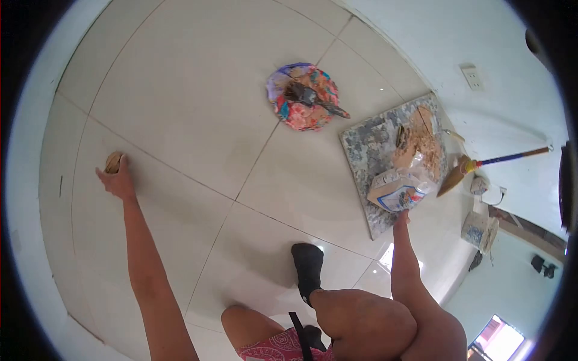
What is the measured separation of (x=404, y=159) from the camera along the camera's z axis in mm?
596

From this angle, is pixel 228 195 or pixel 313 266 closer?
pixel 228 195

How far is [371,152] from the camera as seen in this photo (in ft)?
1.808

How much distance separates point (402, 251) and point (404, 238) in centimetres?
5.5

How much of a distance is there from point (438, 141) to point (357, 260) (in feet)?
2.134

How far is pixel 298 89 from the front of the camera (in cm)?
41.3

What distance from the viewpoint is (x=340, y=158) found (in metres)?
0.528

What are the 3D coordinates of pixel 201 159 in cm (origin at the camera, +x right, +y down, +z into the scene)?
(-22.9, -7.1, 43.3)

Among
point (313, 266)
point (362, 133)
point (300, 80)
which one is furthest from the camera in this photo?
point (313, 266)

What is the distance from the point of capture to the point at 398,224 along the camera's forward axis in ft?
1.786

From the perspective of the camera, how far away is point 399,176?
469 mm

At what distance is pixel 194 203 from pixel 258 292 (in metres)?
0.383

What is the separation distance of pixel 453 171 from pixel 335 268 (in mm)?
816

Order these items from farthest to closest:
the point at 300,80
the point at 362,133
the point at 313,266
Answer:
the point at 313,266 > the point at 362,133 > the point at 300,80

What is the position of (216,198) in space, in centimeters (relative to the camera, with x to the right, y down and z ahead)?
(-19.7, 2.9, 46.4)

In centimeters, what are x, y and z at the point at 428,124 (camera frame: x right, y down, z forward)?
(57.9, -26.3, 58.6)

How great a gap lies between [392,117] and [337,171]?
286 mm

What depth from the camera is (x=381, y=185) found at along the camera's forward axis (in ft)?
1.694

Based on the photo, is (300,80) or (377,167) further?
(377,167)

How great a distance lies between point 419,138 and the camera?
0.570 metres

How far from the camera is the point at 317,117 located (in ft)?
1.559

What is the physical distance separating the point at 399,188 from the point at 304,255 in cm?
36.2
